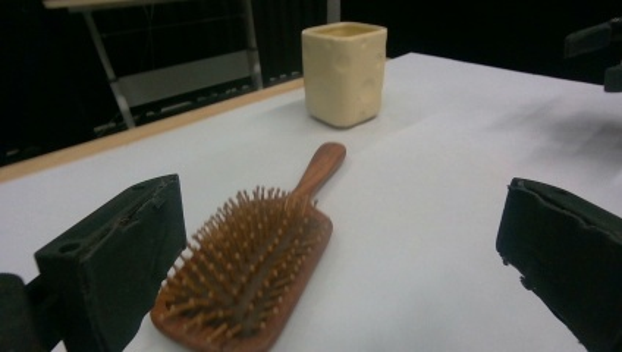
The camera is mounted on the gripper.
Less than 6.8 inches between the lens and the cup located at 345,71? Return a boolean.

false

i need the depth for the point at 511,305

approx. 7.7 inches

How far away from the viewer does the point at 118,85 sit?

approx. 58.8 inches

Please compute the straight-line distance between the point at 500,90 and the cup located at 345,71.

approx. 11.4 inches

